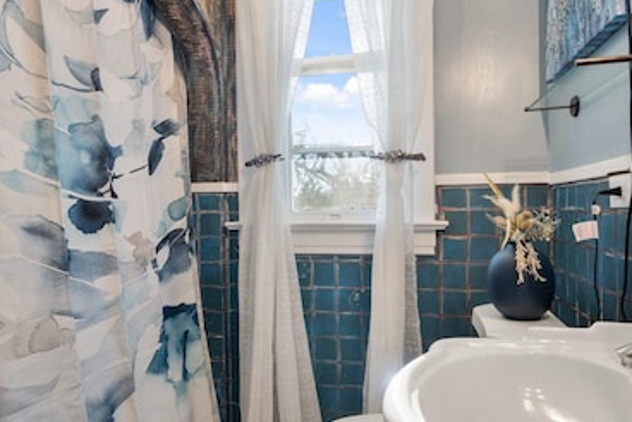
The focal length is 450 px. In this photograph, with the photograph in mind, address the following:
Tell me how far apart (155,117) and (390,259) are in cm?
101

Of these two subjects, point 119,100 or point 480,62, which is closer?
point 119,100

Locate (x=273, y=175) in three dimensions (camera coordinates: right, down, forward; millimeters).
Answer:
(-169, -138, 1782)

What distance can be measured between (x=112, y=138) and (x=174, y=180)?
37 cm

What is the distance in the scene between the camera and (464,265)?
5.93 feet

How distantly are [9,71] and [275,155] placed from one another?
3.10 ft

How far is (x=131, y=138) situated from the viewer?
1465mm

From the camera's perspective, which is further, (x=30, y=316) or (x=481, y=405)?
(x=30, y=316)

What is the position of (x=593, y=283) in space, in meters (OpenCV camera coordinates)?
(0.79, 0.21, 1.30)

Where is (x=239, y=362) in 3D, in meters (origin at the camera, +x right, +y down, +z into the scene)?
(-0.33, 0.65, 1.89)

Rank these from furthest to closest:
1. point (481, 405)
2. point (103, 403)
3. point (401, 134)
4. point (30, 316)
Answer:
1. point (401, 134)
2. point (103, 403)
3. point (30, 316)
4. point (481, 405)

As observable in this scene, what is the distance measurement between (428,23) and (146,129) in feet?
3.64

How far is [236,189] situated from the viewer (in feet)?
6.44

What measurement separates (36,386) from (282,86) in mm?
1280

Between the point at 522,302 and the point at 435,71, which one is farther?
the point at 435,71

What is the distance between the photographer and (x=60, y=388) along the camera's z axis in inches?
41.5

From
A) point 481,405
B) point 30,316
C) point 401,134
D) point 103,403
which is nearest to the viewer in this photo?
point 481,405

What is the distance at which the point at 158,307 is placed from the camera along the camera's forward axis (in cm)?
156

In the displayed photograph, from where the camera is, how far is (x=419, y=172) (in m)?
1.82

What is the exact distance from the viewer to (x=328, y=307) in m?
1.88

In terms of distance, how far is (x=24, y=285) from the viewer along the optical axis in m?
0.99

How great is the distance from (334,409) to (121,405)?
92cm

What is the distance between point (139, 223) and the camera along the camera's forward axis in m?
1.48
